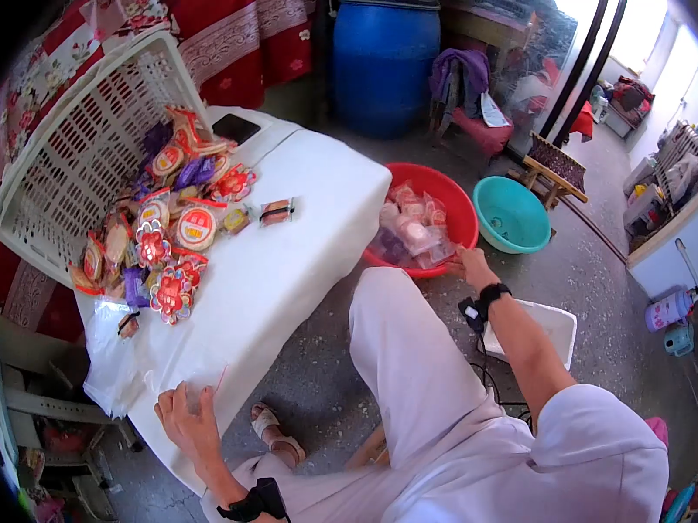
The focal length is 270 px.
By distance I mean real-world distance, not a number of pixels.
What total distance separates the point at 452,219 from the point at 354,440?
86.5 cm

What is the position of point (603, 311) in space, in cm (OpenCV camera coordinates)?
(116.9, 20.8, 80.1)

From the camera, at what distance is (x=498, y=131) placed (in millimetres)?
955

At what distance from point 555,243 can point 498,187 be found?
0.402 m

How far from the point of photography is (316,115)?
1300mm

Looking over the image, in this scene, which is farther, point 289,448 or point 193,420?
point 289,448

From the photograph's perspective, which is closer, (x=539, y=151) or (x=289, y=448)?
(x=289, y=448)

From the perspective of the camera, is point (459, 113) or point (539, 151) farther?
point (459, 113)

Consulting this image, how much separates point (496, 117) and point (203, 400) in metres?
1.380

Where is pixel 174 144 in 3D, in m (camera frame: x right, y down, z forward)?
(-0.417, -0.285, 0.499)

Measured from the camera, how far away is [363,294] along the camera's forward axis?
46.3 centimetres

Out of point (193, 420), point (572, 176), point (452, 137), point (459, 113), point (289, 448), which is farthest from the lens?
point (452, 137)

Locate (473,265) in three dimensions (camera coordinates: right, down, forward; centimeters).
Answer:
(24.6, 0.6, 49.4)

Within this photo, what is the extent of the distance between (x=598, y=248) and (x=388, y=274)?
4.385ft

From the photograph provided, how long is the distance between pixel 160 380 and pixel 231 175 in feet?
1.332

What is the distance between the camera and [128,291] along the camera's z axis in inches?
14.77

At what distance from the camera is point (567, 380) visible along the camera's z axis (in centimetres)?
21.4

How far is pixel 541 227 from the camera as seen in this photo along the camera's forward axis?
0.945 meters

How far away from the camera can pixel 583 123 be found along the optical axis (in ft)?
3.053

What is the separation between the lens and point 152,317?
14.89 inches

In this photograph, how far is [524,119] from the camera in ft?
3.313

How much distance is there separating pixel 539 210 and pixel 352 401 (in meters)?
1.075

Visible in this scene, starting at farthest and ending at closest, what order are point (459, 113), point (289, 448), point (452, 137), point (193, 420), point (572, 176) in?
point (452, 137), point (459, 113), point (572, 176), point (289, 448), point (193, 420)
